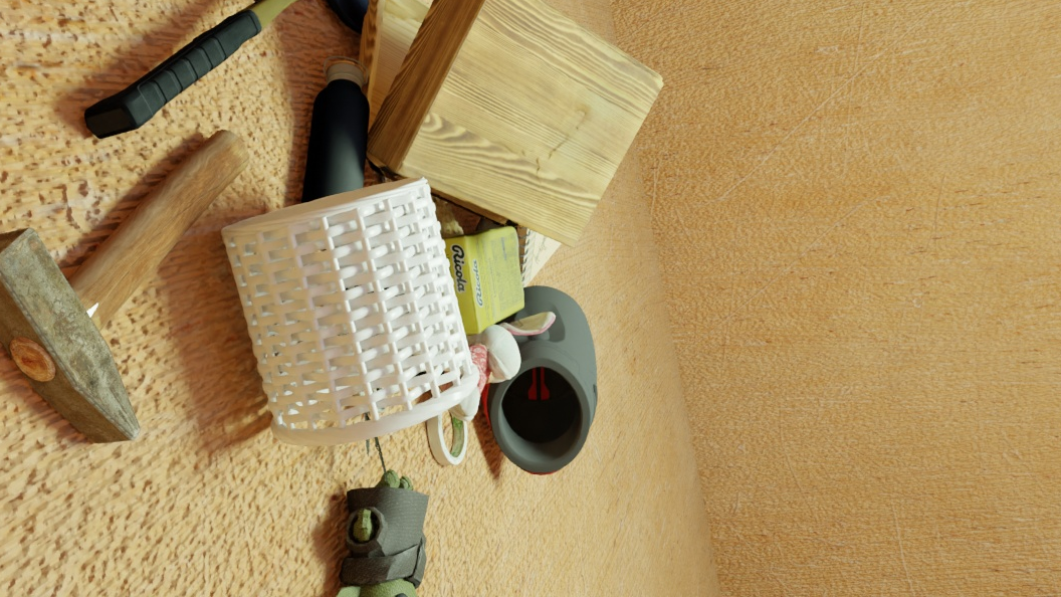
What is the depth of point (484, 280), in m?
1.167
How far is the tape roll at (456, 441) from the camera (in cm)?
117.7
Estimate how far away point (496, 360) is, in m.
1.144
